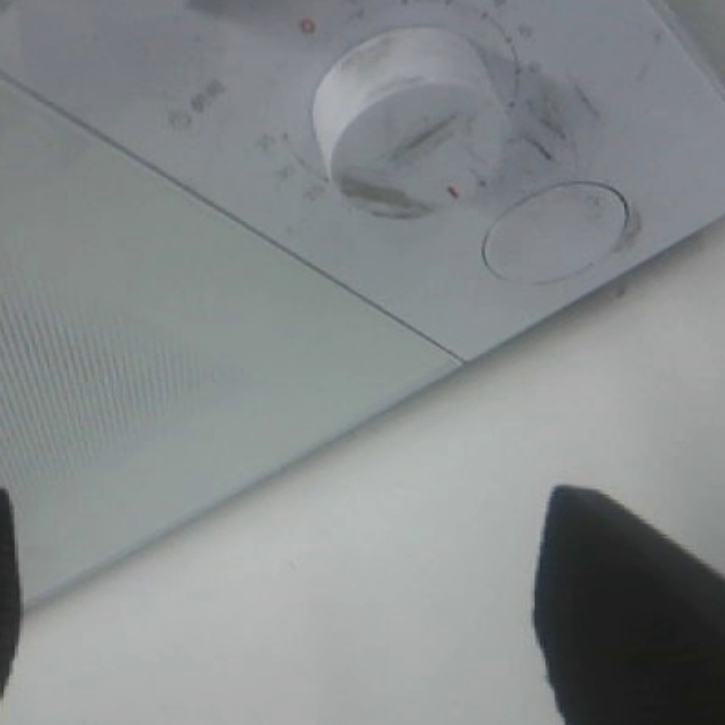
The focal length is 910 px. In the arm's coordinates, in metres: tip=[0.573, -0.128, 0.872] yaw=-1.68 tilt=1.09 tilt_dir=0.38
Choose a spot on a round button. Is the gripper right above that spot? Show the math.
Round button: at (562, 229)
Spot straight below the gripper: (670, 688)
Error right in the image ≈ 0.013 m, after correcting for the viewing angle (in raw pixels, the point is left of the landing spot)
Error up in the image ≈ 0.100 m
Image right, in the arm's axes = (cos(yaw), sin(yaw)) = (cos(-1.68), sin(-1.68)) = (-0.109, -0.994)
Image up, in the arm's axes = (-sin(yaw), cos(yaw)) = (0.994, -0.109)
Move = error right × image right + error up × image up = 0.013 × (-0.109, -0.994) + 0.100 × (0.994, -0.109) = (0.098, -0.024) m
Goal = tip + move = (0.573, -0.128) + (0.098, -0.024) = (0.671, -0.152) m
Length of the move = √(0.098² + (-0.024)²) = 0.101 m
Lined up (within 0.02 m)? 0.101 ≥ 0.02, so no
